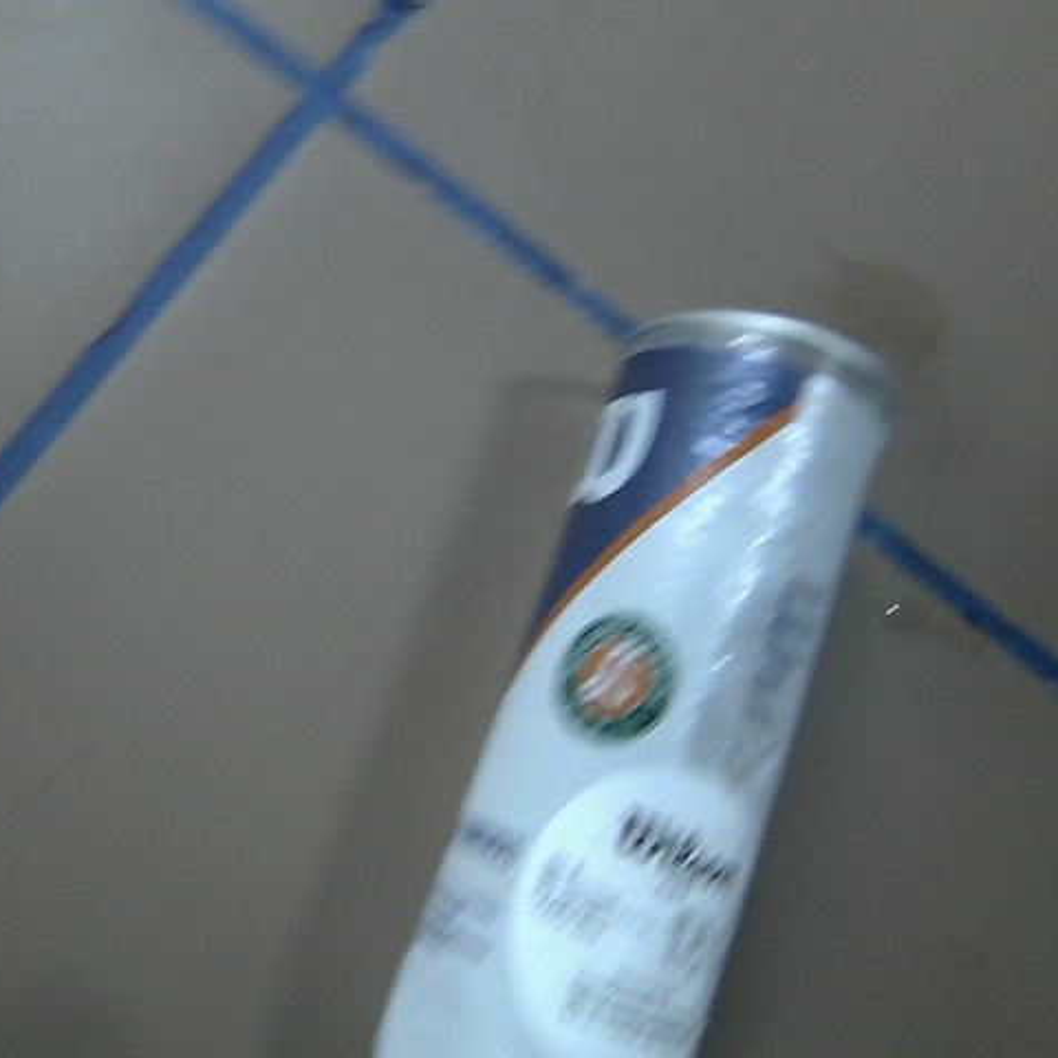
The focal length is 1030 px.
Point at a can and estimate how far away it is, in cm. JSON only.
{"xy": [774, 441], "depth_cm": 26.4}
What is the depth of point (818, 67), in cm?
36.9
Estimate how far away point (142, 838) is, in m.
0.292
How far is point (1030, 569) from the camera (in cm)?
35.6
